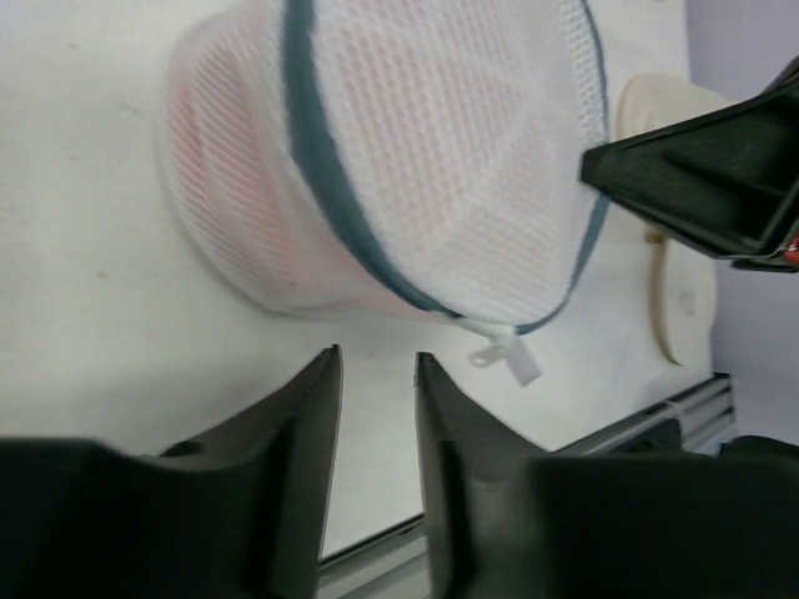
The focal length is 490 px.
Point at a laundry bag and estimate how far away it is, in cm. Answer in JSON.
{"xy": [372, 155], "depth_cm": 13.6}
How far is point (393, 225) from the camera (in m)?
0.141
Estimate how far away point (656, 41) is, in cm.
56.8
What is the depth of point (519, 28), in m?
0.166
